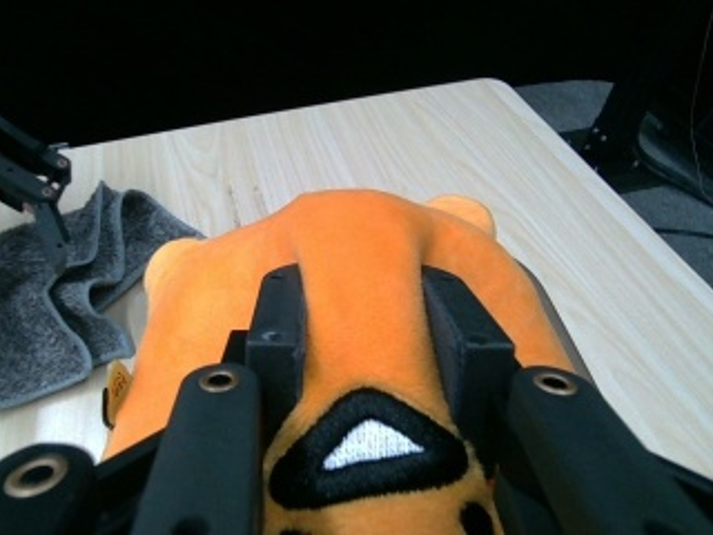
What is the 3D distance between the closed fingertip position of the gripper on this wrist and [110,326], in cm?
27.6

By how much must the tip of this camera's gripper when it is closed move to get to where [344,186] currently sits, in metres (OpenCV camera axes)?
(-0.010, -0.083, 0.342)

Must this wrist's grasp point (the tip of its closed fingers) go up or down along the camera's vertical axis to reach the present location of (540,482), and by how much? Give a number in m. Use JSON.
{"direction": "down", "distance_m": 0.019}

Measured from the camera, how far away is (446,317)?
8.2cm

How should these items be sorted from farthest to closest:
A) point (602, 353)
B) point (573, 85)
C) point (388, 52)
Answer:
point (573, 85), point (388, 52), point (602, 353)

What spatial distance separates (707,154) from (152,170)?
1559mm

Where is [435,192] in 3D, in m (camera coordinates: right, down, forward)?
(0.072, -0.069, 0.456)

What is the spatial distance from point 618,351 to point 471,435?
323 mm

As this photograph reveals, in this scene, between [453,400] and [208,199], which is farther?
[208,199]

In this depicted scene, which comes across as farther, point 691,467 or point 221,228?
point 221,228

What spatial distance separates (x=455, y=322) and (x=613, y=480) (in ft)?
0.103

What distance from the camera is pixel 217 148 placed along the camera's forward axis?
48.6 cm

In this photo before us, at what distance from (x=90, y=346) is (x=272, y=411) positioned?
302mm

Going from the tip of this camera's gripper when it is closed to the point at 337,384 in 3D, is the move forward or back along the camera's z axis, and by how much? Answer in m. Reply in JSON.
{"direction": "back", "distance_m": 0.033}

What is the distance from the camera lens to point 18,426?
0.293 m

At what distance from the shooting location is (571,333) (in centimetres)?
36.2

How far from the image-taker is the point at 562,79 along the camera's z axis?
1.499 metres

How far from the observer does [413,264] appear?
10.0cm

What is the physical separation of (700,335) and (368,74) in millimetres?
983

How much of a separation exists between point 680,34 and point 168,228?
1.465 meters

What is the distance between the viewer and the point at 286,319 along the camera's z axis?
0.259 feet

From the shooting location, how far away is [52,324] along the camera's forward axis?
0.304 metres

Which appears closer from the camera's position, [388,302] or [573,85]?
[388,302]

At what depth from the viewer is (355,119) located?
0.526 meters

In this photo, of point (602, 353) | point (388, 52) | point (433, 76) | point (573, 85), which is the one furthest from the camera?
point (573, 85)

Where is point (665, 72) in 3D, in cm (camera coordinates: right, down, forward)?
(83.4, -53.1, 139.5)

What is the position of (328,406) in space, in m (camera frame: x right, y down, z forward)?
(-0.005, 0.022, 0.077)
